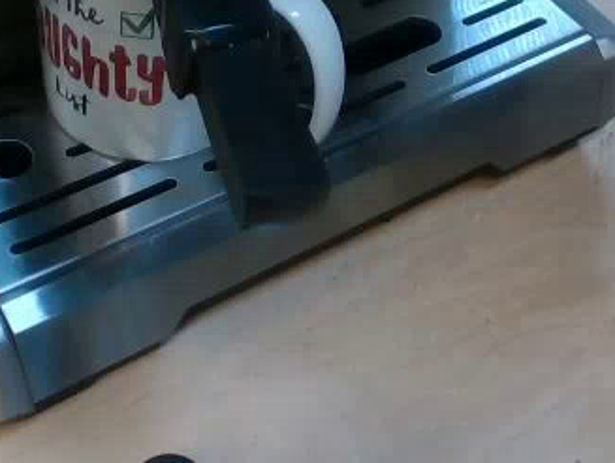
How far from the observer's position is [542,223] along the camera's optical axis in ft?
1.652

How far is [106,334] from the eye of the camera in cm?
40.2

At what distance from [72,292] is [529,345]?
0.611 feet

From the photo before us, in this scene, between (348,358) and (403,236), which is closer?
(348,358)

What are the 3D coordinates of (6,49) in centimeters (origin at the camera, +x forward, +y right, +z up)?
(44.8, -12.0, 7.2)

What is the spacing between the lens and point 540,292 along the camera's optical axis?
480mm

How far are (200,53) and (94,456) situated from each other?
19.6 centimetres

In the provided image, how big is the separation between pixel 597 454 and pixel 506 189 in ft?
0.422

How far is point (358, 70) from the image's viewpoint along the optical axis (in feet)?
1.548

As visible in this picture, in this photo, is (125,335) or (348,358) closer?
(125,335)

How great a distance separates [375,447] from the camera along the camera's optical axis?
42.7 centimetres

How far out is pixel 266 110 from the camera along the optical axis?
10.11 inches

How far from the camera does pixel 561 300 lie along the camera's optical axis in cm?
47.9

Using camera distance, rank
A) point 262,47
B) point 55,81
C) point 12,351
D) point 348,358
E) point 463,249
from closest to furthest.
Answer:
point 262,47, point 12,351, point 55,81, point 348,358, point 463,249

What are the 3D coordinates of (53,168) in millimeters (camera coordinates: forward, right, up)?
(417, -93, 23)

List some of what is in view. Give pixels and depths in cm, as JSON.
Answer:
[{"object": "white mug", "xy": [108, 63], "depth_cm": 38.2}, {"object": "espresso machine", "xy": [525, 38], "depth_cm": 49.0}]

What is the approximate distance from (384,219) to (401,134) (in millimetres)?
52

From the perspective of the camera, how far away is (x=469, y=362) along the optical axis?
454 millimetres
